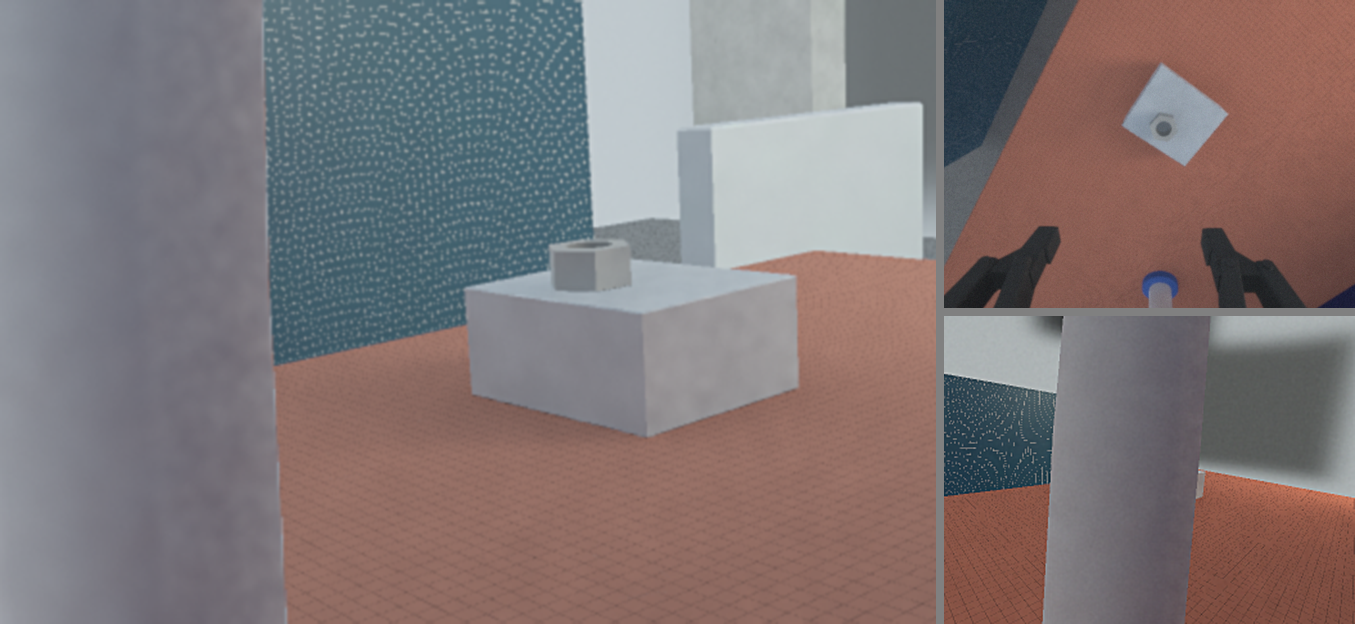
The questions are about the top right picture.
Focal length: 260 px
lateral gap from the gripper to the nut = right: 3.5 cm
